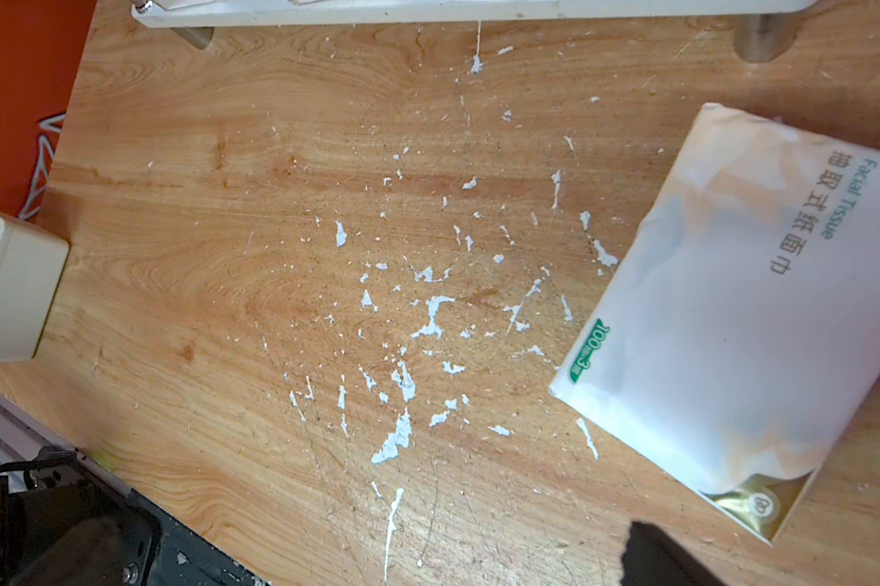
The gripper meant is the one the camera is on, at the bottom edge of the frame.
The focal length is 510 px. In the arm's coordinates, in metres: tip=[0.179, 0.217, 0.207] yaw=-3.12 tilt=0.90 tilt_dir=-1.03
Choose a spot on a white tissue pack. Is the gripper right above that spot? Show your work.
White tissue pack: at (798, 241)
Going straight down, the gripper lands at: (589, 475)
Gap right in the picture ~ 0.091 m
Gap up in the picture ~ 0.082 m
Picture right, in the arm's axes = (cos(yaw), sin(yaw)) = (cos(-3.12), sin(-3.12)) = (-1.000, -0.022)
Picture up, in the arm's axes = (-sin(yaw), cos(yaw)) = (0.022, -1.000)
Move = gap right * picture right + gap up * picture up = 0.091 * (-1.000, -0.022) + 0.082 * (0.022, -1.000) = (-0.089, -0.084) m
Target = tip + move = (0.179, 0.217) + (-0.089, -0.084) = (0.090, 0.133) m
Distance to move = sqrt((-0.089)**2 + (-0.084)**2) = 0.122 m
Lined up (within 0.02 m)? 0.122 >= 0.02, so no
